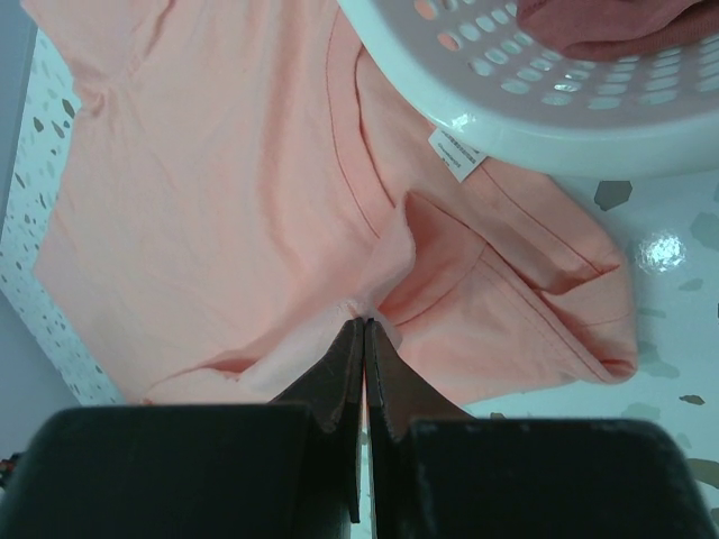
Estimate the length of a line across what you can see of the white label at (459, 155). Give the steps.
Actual size ≈ 2.6 cm
Edges: (435, 131), (473, 170)
Size in pixels = √((473 - 435)² + (170 - 131)²) = 54 px
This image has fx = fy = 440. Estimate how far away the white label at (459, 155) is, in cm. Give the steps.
Depth = focal length × actual size / size in pixels = 440 × 2.6 / 54 = 21.2 cm
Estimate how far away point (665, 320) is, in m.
0.187
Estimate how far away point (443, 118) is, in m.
0.113
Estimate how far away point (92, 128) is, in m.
0.379
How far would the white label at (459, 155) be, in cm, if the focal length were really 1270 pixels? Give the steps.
Depth = focal length × actual size / size in pixels = 1270 × 2.6 / 54 = 61.1 cm
